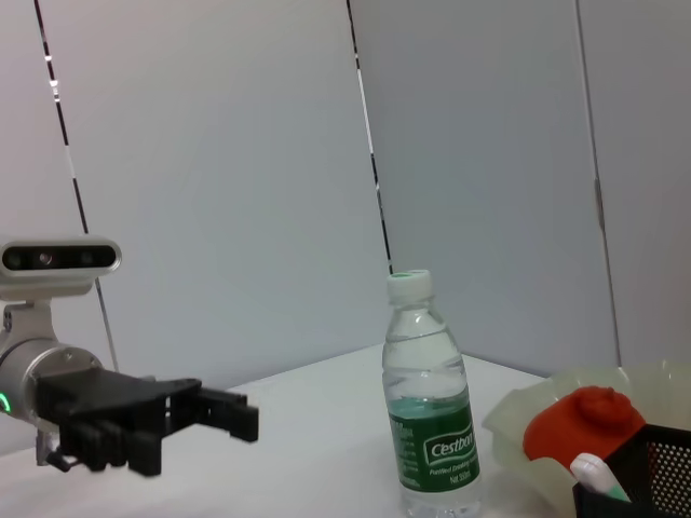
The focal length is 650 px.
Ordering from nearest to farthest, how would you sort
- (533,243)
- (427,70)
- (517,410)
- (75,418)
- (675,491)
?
(675,491) < (75,418) < (517,410) < (533,243) < (427,70)

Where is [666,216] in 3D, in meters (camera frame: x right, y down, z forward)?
(0.264, -0.037, 0.556)

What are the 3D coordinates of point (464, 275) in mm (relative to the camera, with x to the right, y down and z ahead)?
(142, 20, 830)

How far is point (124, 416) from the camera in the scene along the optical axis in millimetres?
374

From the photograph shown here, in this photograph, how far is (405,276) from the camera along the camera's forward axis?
17.88 inches

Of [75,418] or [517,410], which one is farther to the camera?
[517,410]

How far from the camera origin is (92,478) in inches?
26.13

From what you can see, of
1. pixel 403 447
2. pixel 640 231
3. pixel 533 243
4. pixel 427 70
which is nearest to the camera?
pixel 403 447

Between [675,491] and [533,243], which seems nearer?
[675,491]

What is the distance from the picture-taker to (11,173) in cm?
78.8

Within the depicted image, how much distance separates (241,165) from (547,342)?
1.508 feet

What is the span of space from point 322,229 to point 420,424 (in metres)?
0.525

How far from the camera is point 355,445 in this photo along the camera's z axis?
634 millimetres

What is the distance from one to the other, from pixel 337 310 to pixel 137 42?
0.447 meters

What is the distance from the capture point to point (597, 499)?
0.266m

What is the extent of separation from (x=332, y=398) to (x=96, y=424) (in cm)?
43.7

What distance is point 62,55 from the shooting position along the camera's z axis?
80.0cm

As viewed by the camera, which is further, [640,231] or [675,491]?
[640,231]

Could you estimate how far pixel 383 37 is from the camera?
2.873ft

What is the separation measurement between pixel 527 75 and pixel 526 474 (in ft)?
1.327

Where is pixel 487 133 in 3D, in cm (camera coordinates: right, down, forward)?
(15.0, -14.2, 73.4)

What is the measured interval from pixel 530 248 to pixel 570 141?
0.427 feet

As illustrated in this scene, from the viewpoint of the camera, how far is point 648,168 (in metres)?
0.563
